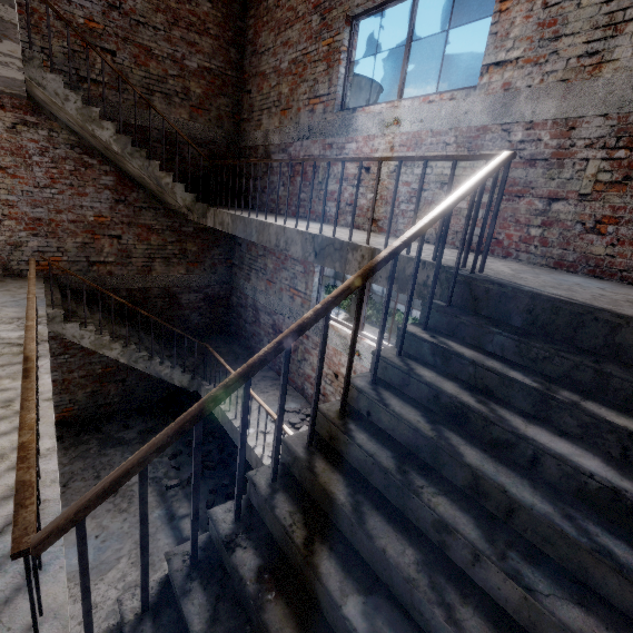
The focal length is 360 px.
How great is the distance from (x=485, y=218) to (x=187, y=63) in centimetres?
812

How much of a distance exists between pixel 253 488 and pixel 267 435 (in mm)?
4327

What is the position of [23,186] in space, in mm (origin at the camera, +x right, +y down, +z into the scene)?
(-5429, -2432, 6760)

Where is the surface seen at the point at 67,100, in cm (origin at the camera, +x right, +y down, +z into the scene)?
(-340, -296, 492)

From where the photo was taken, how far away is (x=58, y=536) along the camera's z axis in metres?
1.27

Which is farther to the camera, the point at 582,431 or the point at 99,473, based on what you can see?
the point at 99,473

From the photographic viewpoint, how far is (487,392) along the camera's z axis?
1.84 m

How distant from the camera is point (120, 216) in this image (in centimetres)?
780

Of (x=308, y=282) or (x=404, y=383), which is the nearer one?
(x=404, y=383)

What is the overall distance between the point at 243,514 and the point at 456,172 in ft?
13.6

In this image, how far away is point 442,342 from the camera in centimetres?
207

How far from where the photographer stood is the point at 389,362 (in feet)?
6.84

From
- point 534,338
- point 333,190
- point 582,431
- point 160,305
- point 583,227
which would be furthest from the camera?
point 160,305

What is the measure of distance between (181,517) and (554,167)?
756 centimetres

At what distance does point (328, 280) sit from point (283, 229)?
26845 millimetres

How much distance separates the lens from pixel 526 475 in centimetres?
148

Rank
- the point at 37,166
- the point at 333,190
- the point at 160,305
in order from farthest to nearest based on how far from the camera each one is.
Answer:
1. the point at 160,305
2. the point at 37,166
3. the point at 333,190

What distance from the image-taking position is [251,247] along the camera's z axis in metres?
8.64

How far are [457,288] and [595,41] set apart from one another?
279 centimetres

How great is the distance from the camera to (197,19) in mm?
7427

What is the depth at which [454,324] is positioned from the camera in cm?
218

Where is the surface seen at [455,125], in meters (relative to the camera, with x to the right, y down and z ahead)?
(1.67, -2.29, 4.14)

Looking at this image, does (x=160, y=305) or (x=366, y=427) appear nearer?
(x=366, y=427)
